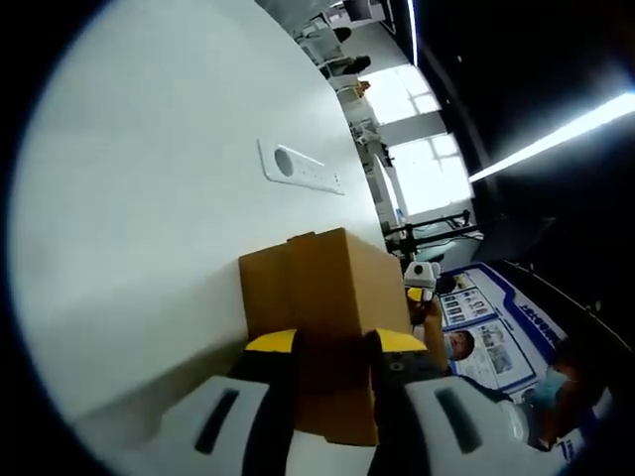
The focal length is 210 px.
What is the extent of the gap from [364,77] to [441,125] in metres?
2.348

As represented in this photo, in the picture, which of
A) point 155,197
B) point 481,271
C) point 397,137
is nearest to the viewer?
point 155,197

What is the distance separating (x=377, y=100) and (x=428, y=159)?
1957 millimetres

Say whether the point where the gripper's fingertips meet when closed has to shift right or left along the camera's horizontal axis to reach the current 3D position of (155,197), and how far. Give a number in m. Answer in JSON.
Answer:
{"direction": "left", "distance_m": 0.136}

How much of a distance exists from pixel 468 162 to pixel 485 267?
8.137 feet

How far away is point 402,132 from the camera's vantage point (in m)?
4.366

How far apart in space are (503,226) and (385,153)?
423.6 centimetres

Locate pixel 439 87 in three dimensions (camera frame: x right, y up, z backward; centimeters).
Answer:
(258.1, 371.9, -353.2)

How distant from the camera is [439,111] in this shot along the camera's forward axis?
3.996 metres

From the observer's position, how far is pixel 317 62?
2075 millimetres

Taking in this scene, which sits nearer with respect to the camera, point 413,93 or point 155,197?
point 155,197

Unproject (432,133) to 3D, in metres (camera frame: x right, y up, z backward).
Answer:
(2.436, 2.639, -4.189)

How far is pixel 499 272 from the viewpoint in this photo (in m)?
3.226

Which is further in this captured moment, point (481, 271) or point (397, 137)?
point (397, 137)

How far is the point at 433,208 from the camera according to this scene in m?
4.534

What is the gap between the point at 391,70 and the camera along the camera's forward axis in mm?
3997

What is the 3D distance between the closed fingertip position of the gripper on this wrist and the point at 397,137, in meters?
5.245

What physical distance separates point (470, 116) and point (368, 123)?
94.72 inches

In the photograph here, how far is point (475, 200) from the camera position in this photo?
4.131 m

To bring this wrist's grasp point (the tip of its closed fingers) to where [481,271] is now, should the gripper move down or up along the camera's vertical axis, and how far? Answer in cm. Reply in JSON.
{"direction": "down", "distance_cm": 62.4}

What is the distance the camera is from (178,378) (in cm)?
9.1

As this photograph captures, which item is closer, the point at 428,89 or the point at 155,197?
the point at 155,197

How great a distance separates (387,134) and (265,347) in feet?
17.355

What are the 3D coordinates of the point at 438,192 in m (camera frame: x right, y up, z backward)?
(2.519, 1.156, -4.435)

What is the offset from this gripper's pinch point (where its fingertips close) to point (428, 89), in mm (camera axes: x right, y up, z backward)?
(2473, 3965, -3785)

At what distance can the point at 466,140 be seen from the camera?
362.0cm

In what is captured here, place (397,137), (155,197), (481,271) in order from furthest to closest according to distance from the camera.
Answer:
(397,137)
(481,271)
(155,197)
